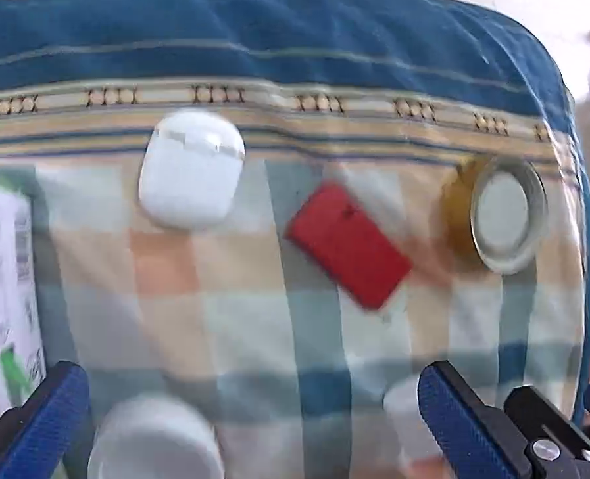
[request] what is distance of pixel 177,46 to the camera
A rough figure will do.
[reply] 18 centimeters
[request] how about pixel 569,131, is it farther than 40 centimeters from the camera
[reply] no
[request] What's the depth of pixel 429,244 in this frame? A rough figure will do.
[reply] 23 centimeters
